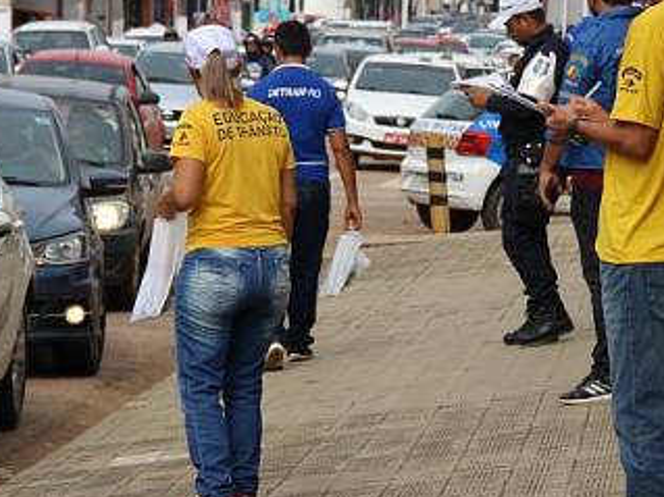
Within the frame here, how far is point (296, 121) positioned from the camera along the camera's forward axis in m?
13.6

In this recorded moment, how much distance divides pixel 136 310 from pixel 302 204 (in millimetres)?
4102

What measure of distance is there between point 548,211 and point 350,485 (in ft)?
9.86

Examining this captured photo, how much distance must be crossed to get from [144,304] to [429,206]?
52.1ft

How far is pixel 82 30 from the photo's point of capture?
4296cm

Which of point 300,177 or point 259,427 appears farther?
point 300,177

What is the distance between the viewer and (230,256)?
29.4ft

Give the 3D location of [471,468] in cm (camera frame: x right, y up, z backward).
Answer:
(54, -86, -974)

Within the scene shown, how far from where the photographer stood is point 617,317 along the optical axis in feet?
22.1

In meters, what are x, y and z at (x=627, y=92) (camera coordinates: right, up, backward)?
(0.78, 0.41, -6.59)

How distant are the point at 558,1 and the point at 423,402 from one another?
32.6 meters

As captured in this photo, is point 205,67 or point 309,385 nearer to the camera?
point 205,67

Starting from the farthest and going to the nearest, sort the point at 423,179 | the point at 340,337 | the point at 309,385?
the point at 423,179 > the point at 340,337 > the point at 309,385

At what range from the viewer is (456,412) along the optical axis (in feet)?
37.3

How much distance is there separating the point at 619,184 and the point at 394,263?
13970 millimetres

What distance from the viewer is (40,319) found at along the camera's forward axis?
14489 millimetres

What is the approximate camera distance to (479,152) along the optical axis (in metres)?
25.1

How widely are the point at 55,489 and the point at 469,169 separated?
15018 mm

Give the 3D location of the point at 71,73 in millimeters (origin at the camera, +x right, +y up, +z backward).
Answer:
(-2959, 1991, -28614)

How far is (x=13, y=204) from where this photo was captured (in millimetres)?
13328

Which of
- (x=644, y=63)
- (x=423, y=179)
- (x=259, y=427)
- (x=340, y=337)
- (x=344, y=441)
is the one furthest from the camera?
(x=423, y=179)

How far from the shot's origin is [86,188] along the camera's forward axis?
16004mm

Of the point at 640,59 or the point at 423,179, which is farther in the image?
the point at 423,179
